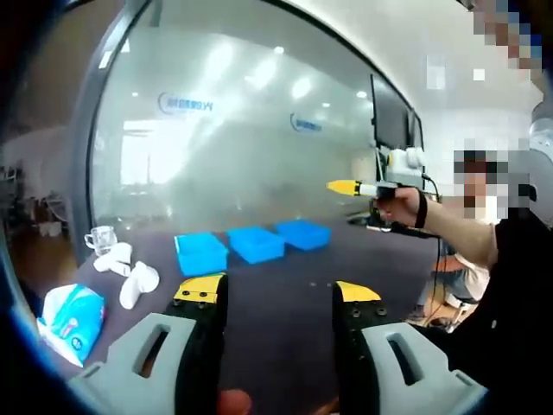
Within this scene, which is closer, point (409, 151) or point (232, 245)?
point (409, 151)

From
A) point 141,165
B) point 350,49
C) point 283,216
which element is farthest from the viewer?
point 350,49

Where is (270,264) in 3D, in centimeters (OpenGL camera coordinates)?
(-3.1, -16.2, -45.0)

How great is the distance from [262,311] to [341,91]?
1.39 metres

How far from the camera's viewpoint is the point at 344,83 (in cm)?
113.6

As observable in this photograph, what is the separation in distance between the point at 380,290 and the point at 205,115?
81.2 cm

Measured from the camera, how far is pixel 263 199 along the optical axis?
0.85 m

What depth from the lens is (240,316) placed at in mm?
244

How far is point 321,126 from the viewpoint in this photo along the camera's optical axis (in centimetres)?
102.6

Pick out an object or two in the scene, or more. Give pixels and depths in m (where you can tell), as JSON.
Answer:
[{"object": "frosted glass wall", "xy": [259, 138]}, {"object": "glass cup", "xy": [101, 238]}, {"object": "tissue pack", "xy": [73, 318]}, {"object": "dark table", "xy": [285, 346], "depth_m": 0.188}]

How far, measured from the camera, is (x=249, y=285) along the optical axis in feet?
1.13

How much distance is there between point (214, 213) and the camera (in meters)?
0.72

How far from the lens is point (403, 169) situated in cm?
27.4

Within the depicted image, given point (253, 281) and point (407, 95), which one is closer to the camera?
point (253, 281)

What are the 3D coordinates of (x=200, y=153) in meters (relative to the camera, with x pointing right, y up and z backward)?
(-0.324, 0.187, -0.657)

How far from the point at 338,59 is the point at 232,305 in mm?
1625

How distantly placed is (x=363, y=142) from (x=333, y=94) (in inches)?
18.37

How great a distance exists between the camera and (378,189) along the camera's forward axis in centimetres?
29.2
